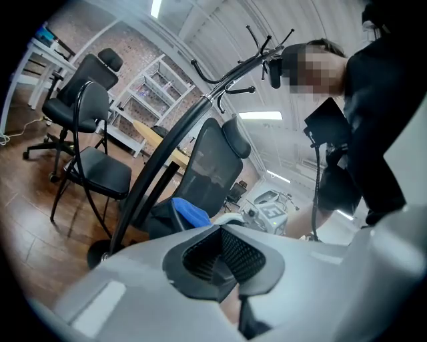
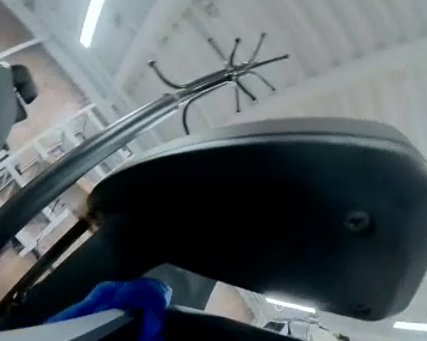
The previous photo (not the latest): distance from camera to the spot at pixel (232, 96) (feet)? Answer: Maybe 8.1 ft.
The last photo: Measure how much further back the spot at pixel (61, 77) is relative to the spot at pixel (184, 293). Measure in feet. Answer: 6.7 ft more distance.
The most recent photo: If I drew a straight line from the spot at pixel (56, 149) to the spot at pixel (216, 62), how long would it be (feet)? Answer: Somewhere around 8.1 ft.
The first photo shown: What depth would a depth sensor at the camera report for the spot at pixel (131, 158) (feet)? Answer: The camera is 5.5 ft from the spot at pixel (131, 158).
